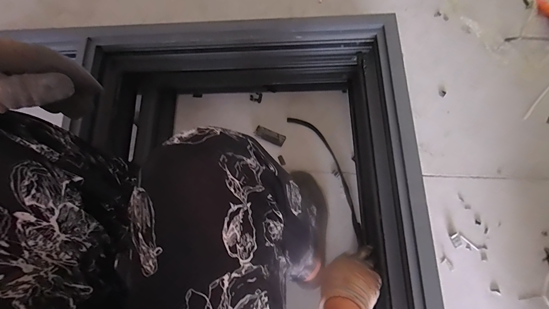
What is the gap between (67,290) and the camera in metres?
0.279

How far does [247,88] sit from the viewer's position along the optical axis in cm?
75.1

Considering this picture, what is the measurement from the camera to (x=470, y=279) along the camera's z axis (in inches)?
24.62

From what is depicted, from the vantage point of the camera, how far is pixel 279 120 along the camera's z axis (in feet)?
2.391

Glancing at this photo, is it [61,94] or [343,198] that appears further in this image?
[343,198]

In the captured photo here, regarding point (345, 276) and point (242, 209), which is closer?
point (242, 209)

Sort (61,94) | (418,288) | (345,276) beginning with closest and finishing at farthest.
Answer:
(61,94)
(418,288)
(345,276)

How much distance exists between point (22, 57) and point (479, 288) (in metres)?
0.827

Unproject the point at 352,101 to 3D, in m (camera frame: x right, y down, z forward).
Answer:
(0.175, -0.119, 0.651)

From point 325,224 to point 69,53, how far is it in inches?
24.34

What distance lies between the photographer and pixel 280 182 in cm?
26.6

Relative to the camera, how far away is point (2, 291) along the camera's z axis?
238mm

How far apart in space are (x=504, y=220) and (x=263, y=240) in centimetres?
68.0

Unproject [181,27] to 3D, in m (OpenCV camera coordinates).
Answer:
(-0.176, -0.240, 0.554)

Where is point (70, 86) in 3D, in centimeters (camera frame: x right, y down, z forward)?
(-16.9, -5.6, 24.2)

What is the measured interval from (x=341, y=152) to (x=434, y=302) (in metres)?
0.369

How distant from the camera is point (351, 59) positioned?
1.979 ft

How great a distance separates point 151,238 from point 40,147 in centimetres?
15.5

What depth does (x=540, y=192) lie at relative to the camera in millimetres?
669

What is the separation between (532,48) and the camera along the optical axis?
0.764m

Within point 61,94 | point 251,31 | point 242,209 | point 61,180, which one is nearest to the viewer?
point 242,209

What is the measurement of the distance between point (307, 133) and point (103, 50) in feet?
1.538

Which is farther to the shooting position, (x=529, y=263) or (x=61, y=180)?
(x=529, y=263)
